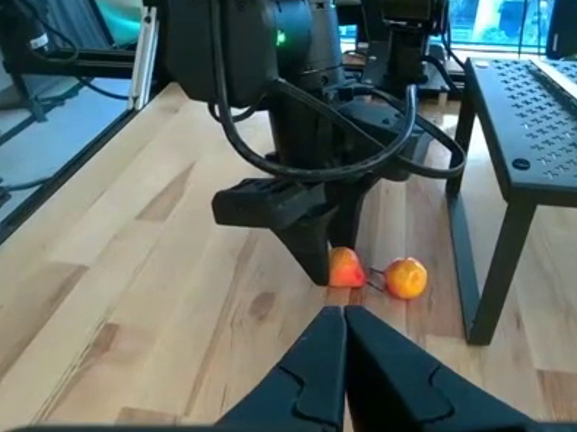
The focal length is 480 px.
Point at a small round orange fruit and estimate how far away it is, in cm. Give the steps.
Pixel: (406, 275)
Opposite edges: (386, 278), (427, 278)
Size in pixels = 427 − 386 = 41 px
Real size ≈ 3.1 cm
Distance = focal length × real size / size in pixels = 480 × 3.1 / 41 = 36.3 cm
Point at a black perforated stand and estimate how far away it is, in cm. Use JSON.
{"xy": [563, 165], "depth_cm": 26.7}
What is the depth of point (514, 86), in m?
0.36
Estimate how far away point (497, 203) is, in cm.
47.8
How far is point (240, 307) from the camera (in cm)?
36.5
